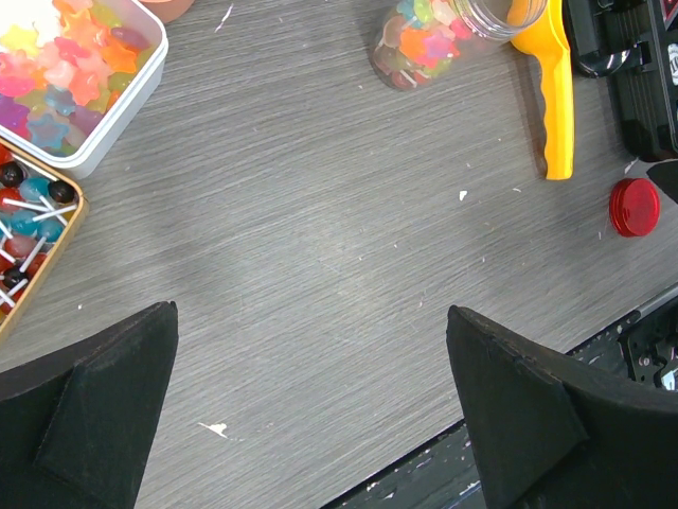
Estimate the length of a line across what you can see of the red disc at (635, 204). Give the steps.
True span ≈ 5.9 cm
Endpoints: (635, 179), (635, 235)
Span in the image = 235 − 179 = 56 px
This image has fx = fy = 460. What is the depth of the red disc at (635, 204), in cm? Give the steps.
Depth = focal length × true span / span in the image = 460 × 5.9 / 56 = 48.5 cm
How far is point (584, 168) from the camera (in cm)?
46.8
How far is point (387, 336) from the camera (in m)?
0.38
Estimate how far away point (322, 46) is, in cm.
35.3
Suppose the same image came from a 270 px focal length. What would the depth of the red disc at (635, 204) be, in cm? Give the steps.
Depth = focal length × true span / span in the image = 270 × 5.9 / 56 = 28.4 cm
